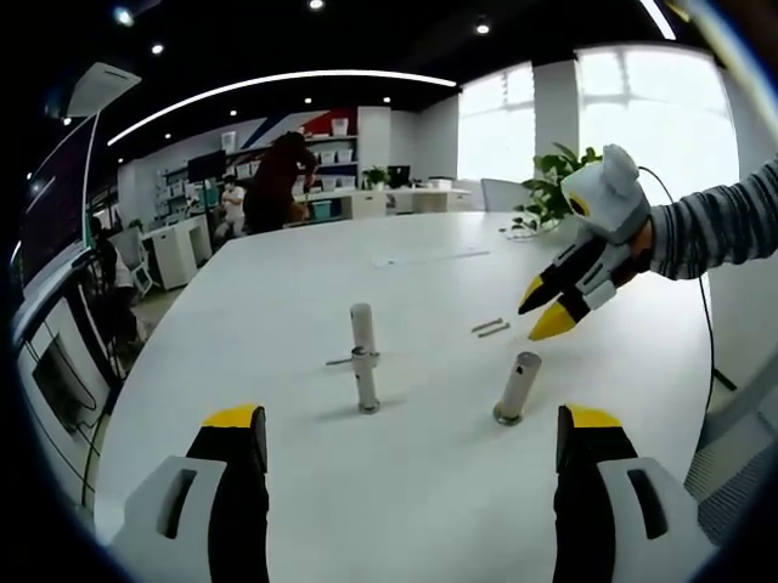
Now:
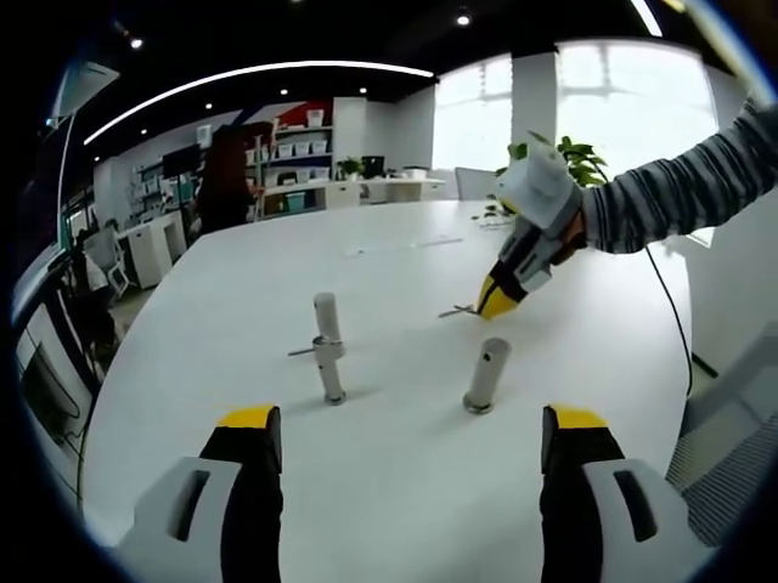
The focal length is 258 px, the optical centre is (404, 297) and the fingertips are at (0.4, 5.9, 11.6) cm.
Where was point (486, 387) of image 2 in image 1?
[516, 399]
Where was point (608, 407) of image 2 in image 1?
[633, 418]
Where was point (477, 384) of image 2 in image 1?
[508, 396]
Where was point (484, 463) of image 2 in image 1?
[511, 472]
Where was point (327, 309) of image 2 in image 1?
[363, 319]
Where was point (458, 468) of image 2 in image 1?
[487, 476]
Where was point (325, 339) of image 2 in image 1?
[364, 350]
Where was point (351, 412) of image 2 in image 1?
[384, 420]
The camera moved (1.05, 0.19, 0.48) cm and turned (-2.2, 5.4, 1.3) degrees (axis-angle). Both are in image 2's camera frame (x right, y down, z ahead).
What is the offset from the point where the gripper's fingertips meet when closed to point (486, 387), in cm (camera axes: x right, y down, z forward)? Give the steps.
In image 1: (516, 399)
Lens distortion: too large to triangulate
Depth by eye ≈ 17.8 cm
Right of the camera ≈ 6.1 cm
Down from the camera ≈ 6.7 cm
Offset = (right, down, depth) - fingertips = (6.1, 6.7, 17.8) - (0.4, 5.9, 11.6) = (5.7, 0.8, 6.2) cm
Between the fingers? no
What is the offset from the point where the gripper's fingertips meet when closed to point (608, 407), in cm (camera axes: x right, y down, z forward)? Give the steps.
In image 1: (633, 418)
Lens distortion: too large to triangulate
Depth by eye ≈ 17.4 cm
Right of the camera ≈ 19.7 cm
Down from the camera ≈ 10.7 cm
Offset = (right, down, depth) - fingertips = (19.7, 10.7, 17.4) - (0.4, 5.9, 11.6) = (19.3, 4.8, 5.8) cm
Between the fingers? no
